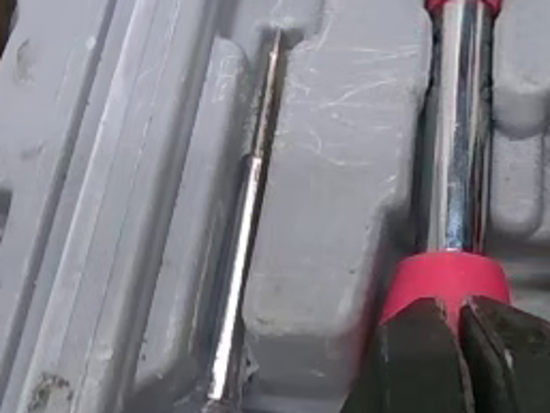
At what distance from the camera does the point at (26, 381) appear? No need to be exact. Answer: Approx. 11 cm.
How far off is the point at (533, 270) from whoever took this picture? No need to be exact. Answer: Approx. 11 cm.
What distance is the point at (33, 223) from the camera at? No need to be exact. Answer: Approx. 12 cm.
How far is the point at (176, 67) away from the point at (56, 144)? No need to be exact. Answer: Approx. 2 cm.
